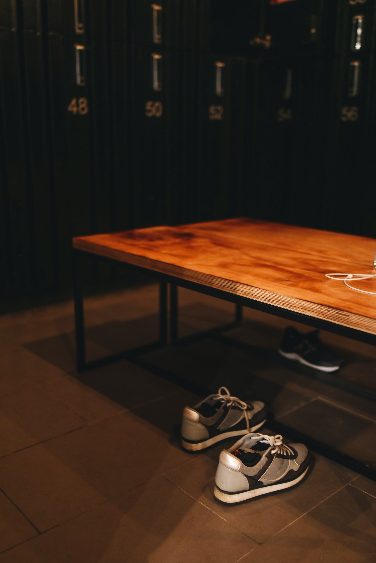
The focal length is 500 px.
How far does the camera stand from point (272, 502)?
1.35 metres

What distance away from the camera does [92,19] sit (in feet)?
9.60

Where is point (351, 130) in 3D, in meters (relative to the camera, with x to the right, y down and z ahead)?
(1.08, -1.00, 3.34)

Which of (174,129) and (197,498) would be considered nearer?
(197,498)

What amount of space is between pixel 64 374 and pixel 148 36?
2214 mm

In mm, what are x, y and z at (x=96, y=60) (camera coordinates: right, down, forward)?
(-541, -1314, 2994)

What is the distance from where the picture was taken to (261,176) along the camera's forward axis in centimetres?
396

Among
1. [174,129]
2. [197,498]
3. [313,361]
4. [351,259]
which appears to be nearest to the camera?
[197,498]

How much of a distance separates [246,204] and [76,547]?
317cm

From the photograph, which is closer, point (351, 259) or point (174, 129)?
point (351, 259)

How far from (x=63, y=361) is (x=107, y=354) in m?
0.20

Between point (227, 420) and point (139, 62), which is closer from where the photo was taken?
point (227, 420)

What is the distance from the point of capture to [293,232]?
207cm

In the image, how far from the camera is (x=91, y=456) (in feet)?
5.04

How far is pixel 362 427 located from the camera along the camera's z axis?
5.67ft

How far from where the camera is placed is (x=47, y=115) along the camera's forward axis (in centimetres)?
287

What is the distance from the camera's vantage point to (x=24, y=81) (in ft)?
9.02

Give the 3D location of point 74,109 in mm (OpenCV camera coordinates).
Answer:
(-664, -1009, 2945)

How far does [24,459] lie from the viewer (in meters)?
1.52

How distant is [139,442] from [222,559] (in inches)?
21.0

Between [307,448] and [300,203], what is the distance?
8.30 feet

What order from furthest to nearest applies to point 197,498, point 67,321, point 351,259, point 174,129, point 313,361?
point 174,129
point 67,321
point 313,361
point 351,259
point 197,498

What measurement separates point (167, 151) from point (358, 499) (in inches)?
103
